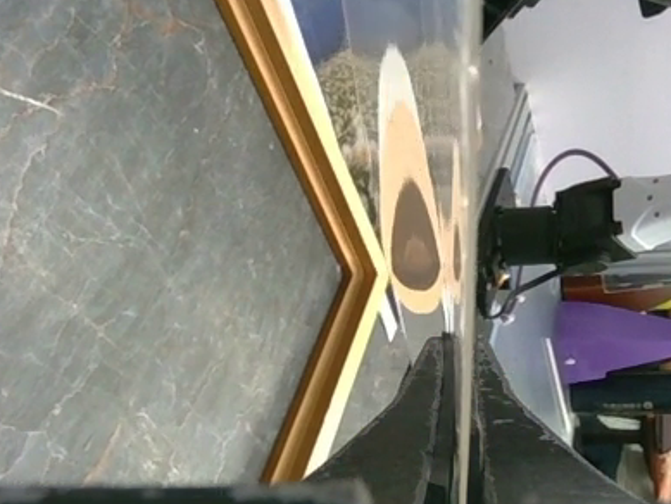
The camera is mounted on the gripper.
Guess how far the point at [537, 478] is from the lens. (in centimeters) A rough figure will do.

Around 8 cm.

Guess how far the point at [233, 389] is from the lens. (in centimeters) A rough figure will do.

Around 36 cm.

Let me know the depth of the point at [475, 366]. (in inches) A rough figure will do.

Around 5 in.

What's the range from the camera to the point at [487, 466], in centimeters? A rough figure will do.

Around 8 cm.

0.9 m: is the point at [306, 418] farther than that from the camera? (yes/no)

No.

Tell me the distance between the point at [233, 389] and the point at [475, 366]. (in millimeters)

Around 254 mm.

